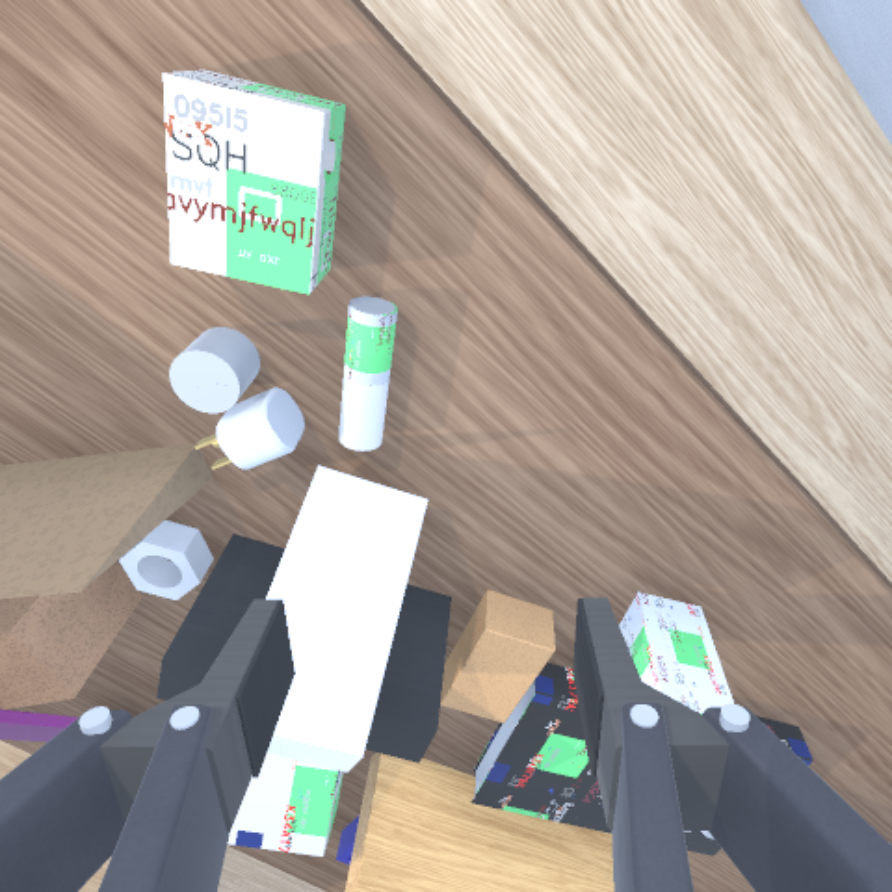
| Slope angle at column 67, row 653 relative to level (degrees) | 90 |
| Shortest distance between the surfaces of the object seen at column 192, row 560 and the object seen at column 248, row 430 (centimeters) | 6.6 |
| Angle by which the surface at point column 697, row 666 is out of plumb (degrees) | 0 |
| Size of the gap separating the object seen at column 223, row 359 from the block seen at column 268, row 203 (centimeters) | 3.8 |
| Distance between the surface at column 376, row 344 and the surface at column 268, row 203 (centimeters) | 7.0 |
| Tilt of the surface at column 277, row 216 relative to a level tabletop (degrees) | 0 |
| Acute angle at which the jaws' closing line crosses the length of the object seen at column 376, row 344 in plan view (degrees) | 79 |
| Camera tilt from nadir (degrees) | 32 |
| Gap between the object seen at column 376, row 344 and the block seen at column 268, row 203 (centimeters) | 1.5 |
